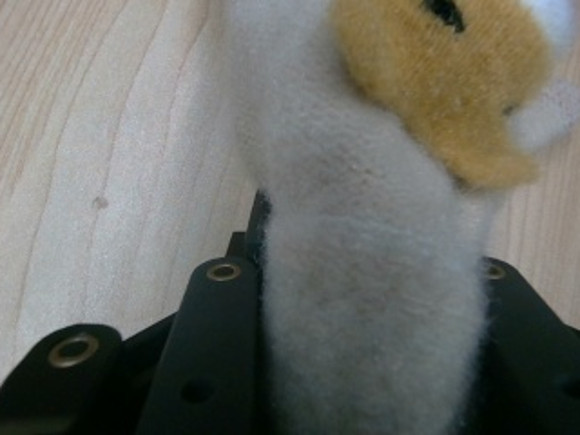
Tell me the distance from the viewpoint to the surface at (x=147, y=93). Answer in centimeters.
around 12.6 centimeters

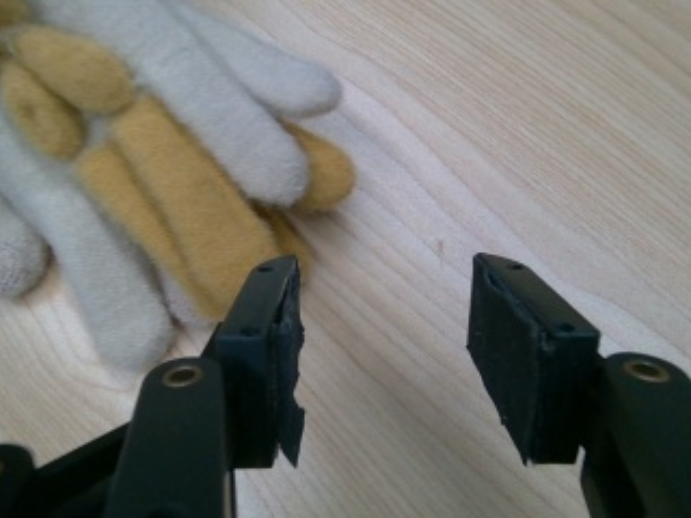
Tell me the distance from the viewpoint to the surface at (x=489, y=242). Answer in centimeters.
around 16.0 centimeters

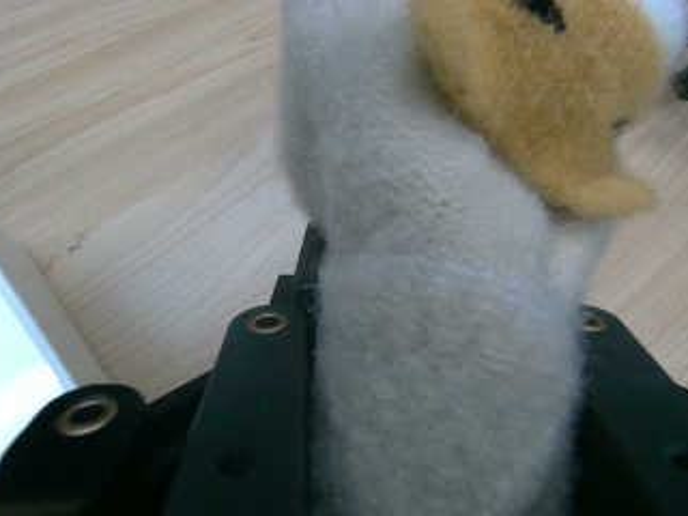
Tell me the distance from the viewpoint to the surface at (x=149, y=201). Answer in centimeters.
around 24.3 centimeters

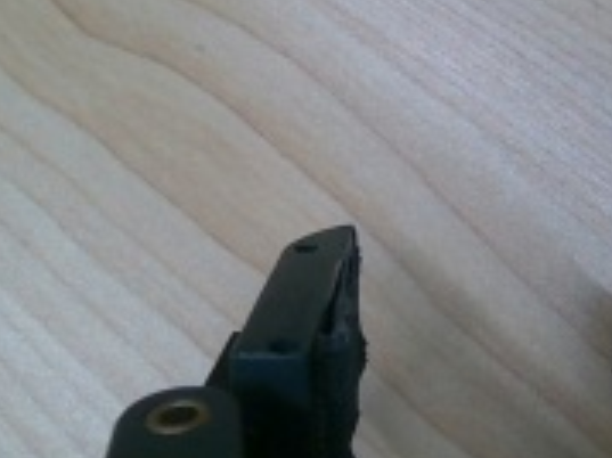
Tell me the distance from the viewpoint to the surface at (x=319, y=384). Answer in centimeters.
around 7.2 centimeters

